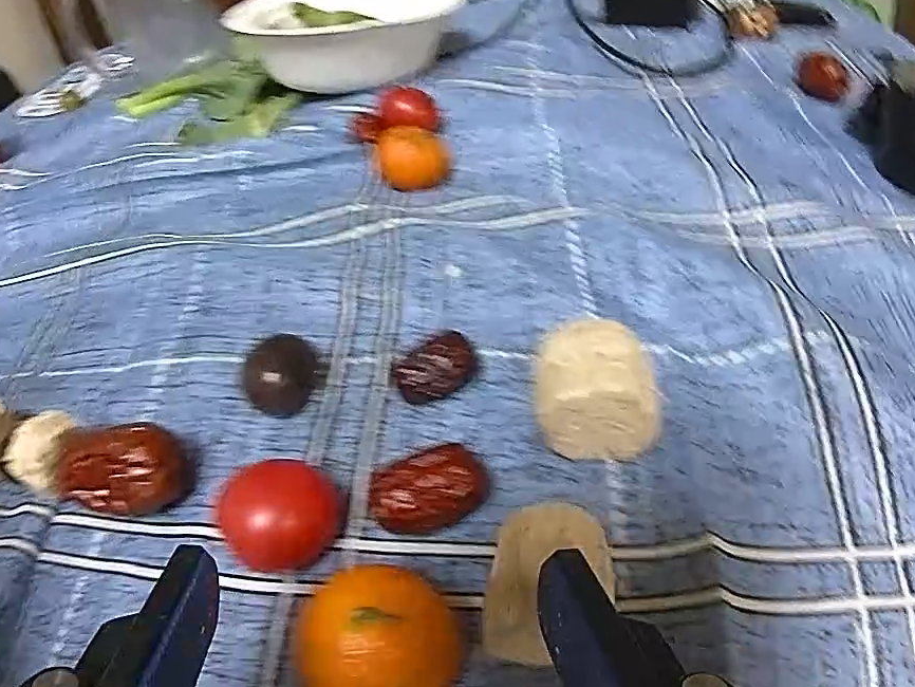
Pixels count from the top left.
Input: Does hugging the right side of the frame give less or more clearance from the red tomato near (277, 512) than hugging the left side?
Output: More.
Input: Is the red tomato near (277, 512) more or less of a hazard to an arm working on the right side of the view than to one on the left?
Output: Less.
